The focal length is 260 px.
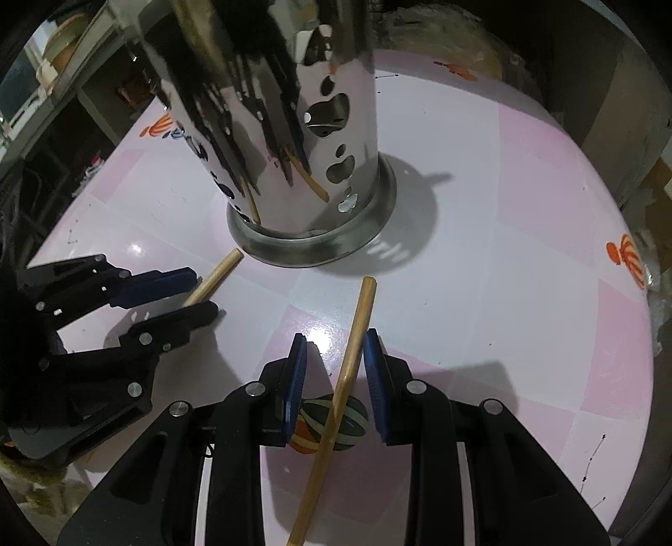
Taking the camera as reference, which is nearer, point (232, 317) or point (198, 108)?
point (198, 108)

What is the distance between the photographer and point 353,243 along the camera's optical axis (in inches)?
5.87

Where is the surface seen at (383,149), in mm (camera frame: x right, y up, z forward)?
(39, 99, 180)

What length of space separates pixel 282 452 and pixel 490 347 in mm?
125

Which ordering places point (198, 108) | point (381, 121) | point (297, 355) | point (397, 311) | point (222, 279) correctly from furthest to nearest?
point (381, 121) > point (222, 279) > point (397, 311) > point (297, 355) > point (198, 108)

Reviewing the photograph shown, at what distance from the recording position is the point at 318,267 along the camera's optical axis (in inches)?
5.94

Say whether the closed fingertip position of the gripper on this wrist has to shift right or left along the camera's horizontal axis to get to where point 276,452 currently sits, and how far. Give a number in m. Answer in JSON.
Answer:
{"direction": "left", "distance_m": 0.032}

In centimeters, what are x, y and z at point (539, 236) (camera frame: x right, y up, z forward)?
(14.5, 2.9, 13.6)

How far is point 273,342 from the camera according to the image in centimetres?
13.7

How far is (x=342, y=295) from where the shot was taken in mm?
142

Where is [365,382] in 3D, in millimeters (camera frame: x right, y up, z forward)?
(17, -53, 123)

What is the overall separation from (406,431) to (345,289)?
8.9 centimetres

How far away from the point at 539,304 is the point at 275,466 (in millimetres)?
180

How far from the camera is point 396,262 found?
0.145 m

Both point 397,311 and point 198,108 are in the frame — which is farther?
point 397,311

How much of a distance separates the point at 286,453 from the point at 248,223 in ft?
0.432

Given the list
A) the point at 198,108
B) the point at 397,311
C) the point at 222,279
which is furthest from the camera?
the point at 222,279

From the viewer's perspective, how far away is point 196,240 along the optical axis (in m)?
0.174

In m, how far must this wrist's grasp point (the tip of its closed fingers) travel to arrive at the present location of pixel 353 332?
0.012

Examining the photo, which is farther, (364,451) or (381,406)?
(364,451)

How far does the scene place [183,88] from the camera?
56mm

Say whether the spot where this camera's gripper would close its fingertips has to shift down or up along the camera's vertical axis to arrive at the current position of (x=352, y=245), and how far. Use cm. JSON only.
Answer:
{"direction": "up", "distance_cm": 5.5}

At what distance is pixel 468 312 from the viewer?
12.8cm

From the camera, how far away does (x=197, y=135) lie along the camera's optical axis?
7.7cm

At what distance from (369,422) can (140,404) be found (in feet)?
0.357

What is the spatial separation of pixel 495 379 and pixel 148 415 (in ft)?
0.724

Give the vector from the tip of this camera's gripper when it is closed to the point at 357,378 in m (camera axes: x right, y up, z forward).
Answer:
(0.011, -0.015, -0.005)
